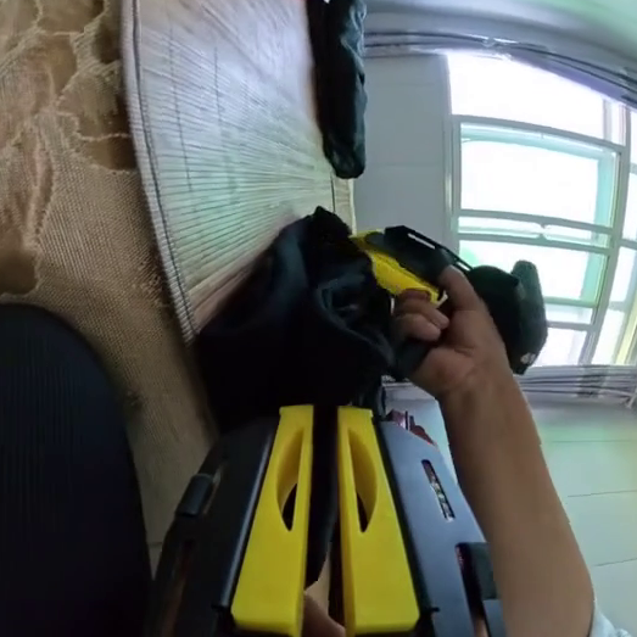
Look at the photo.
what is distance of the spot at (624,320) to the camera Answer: 246.9 centimetres
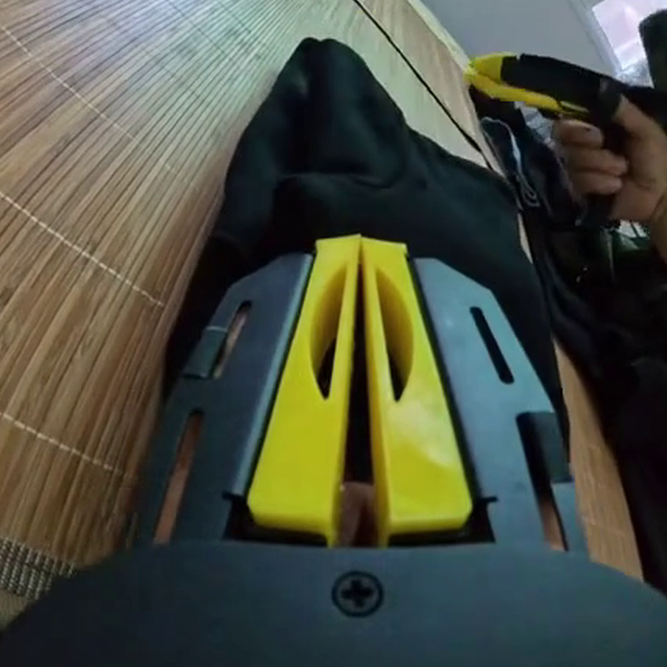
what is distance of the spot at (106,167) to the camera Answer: 17.9 centimetres
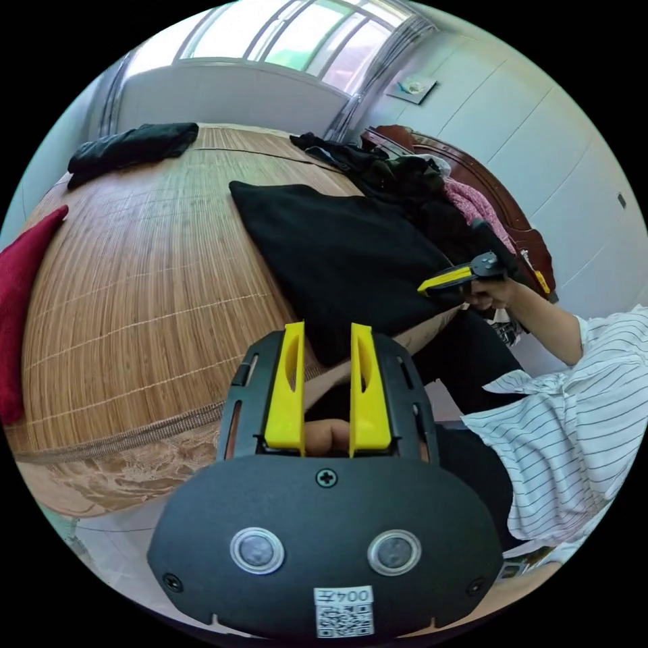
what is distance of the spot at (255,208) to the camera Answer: 27.6 centimetres
